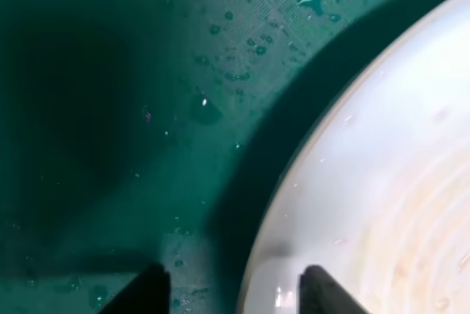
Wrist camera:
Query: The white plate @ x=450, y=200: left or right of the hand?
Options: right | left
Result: right
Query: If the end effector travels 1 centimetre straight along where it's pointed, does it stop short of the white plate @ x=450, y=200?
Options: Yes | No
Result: Yes
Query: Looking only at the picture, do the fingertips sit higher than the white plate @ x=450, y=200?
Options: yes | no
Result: no
